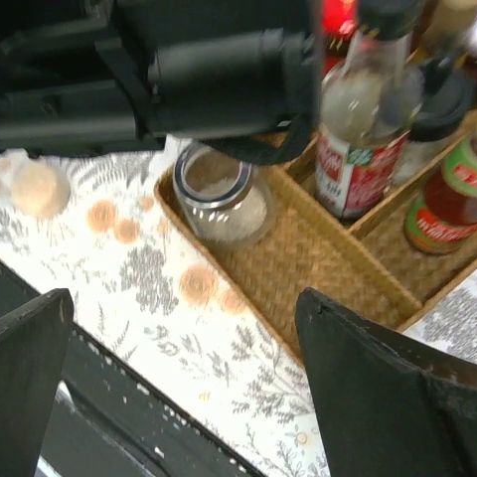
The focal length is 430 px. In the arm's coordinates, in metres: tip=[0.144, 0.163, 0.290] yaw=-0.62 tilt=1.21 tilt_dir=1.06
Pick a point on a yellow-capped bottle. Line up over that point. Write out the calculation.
Yellow-capped bottle: at (459, 199)
Spot straight below the gripper: (266, 354)
Error right in the picture ≈ 0.149 m
Error up in the picture ≈ 0.091 m
Picture right, in the arm's axes = (cos(yaw), sin(yaw)) = (cos(-0.62), sin(-0.62)) = (0.814, -0.581)
Picture up, in the arm's axes = (-sin(yaw), cos(yaw)) = (0.581, 0.814)
Move = error right × picture right + error up × picture up = 0.149 × (0.814, -0.581) + 0.091 × (0.581, 0.814) = (0.174, -0.012) m
Goal = tip + move = (0.144, 0.163) + (0.174, -0.012) = (0.318, 0.151) m
Distance to move = √(0.174² + (-0.012)²) = 0.174 m
Lined up to begin with (within 0.02 m)? 0.174 ≥ 0.02, so no
